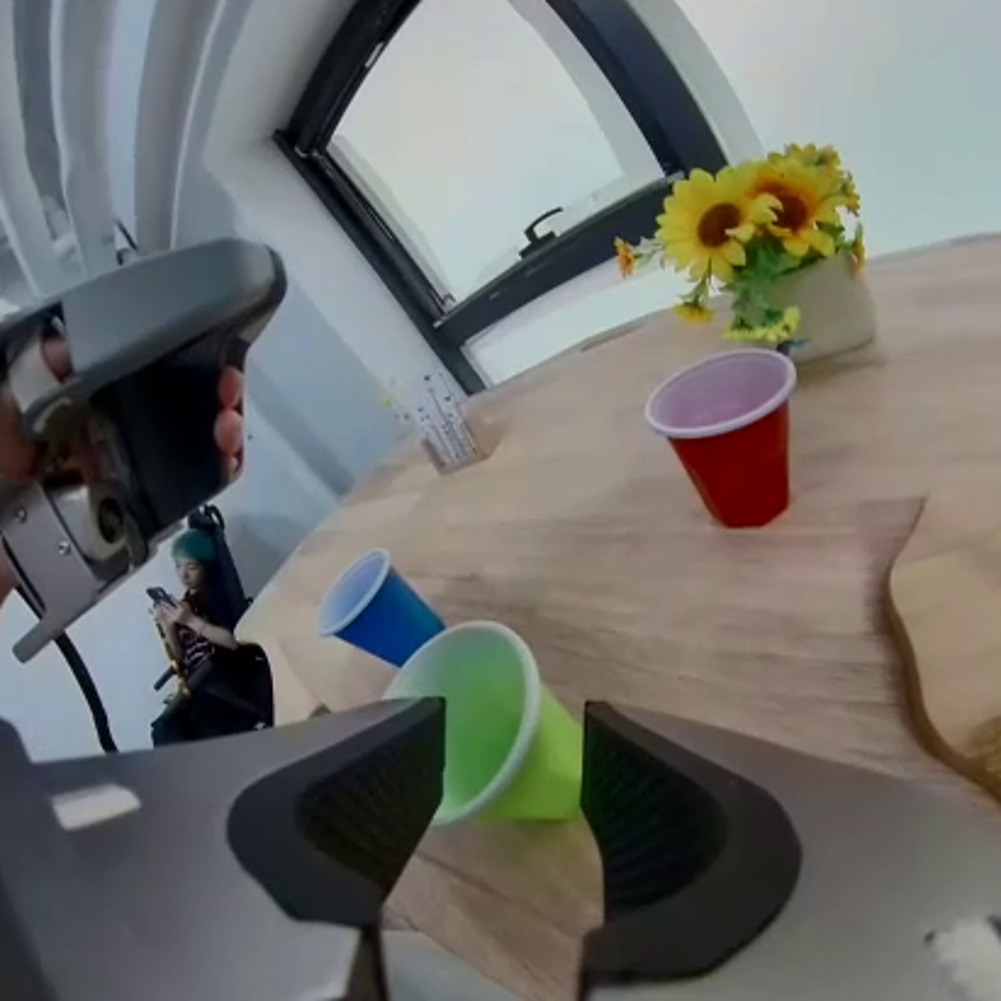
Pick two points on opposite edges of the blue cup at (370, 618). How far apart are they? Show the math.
Real size ≈ 5.6 cm
Opposite edges: (345, 641), (409, 585)
Size in the image = √((409 - 345)² + (641 - 585)²) = 85 px
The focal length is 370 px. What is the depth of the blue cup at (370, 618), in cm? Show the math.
Distance = focal length × real size / size in the image = 370 × 5.6 / 85 = 24.4 cm
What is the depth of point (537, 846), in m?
0.130
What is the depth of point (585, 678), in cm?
18.2
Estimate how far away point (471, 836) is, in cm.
14.7
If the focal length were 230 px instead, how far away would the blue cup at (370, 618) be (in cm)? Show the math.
Distance = focal length × real size / size in the image = 230 × 5.6 / 85 = 15.2 cm
